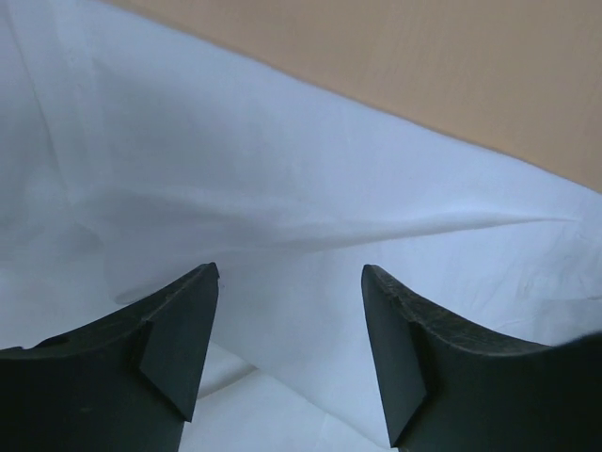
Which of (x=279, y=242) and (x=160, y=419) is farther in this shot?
(x=279, y=242)

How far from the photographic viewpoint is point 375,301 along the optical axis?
0.427ft

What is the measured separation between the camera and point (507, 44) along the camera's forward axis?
0.237 m

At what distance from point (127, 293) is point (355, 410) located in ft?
0.591

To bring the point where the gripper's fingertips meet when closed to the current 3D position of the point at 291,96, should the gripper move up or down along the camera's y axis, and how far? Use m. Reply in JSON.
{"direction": "up", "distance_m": 0.082}

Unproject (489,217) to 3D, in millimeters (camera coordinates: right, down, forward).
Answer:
(138, -10, 271)

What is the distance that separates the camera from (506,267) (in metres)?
0.300

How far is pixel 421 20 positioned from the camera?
0.671 ft

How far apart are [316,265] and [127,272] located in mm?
99

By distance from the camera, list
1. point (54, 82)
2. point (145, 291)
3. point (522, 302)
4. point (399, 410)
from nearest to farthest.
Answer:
point (399, 410)
point (54, 82)
point (145, 291)
point (522, 302)

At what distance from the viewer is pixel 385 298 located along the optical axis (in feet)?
0.374

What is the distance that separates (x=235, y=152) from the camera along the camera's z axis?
0.573 ft

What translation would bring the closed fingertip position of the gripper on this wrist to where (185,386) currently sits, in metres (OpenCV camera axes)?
(-0.031, 0.032, -0.036)

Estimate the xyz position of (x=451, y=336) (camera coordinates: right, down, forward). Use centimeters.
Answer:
(3.1, 2.2, 7.6)

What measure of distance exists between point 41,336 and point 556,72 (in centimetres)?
35.7

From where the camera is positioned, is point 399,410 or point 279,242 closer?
point 399,410

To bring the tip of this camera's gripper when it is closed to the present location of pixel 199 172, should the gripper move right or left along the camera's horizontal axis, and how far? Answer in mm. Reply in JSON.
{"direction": "left", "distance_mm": 42}

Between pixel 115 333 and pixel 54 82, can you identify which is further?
pixel 54 82

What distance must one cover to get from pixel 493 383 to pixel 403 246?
7.60 inches

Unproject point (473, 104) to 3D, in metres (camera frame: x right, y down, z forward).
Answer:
(0.111, -0.083, 0.238)

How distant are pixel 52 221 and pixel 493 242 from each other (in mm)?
283

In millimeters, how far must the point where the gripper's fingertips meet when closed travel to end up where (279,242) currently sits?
50

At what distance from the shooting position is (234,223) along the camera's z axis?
0.604 ft

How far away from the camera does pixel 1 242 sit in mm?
146

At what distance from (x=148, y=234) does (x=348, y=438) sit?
210mm

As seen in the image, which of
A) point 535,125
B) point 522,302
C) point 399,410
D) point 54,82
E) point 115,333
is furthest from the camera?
point 522,302

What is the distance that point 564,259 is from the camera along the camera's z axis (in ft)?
1.103
